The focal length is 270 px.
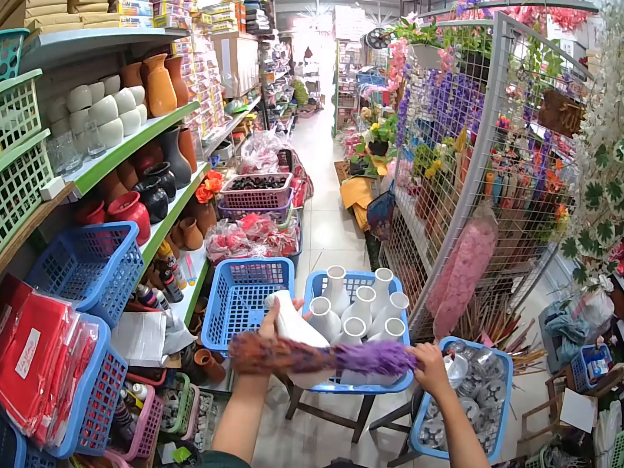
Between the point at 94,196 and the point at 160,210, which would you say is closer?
the point at 94,196

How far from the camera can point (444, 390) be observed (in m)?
0.40

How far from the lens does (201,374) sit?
3.839 ft

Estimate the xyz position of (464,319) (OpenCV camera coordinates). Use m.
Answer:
(0.768, 0.426, 1.131)

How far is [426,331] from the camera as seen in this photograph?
4.552ft

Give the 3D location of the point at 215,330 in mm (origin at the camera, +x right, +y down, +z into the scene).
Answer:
(-343, 345, 867)

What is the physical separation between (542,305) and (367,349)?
2358mm

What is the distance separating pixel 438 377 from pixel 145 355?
806 mm

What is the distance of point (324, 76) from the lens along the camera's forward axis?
19.119ft

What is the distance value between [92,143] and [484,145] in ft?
3.90

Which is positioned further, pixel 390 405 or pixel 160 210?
pixel 390 405

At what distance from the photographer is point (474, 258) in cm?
81.7

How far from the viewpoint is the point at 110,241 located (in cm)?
65.6

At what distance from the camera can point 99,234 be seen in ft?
2.11

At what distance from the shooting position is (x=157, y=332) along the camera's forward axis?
713 millimetres

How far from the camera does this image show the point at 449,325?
40.32 inches

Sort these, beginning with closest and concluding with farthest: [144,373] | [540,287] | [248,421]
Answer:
1. [248,421]
2. [144,373]
3. [540,287]

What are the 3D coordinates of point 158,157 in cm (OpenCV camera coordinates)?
(-68.6, -34.7, 102.0)

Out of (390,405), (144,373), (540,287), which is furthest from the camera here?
(540,287)

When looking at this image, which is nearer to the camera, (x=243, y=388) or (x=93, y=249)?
(x=243, y=388)

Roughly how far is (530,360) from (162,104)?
1946 mm

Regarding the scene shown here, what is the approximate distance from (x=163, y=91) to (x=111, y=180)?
42.5 cm

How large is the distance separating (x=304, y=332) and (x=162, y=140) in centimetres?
100.1
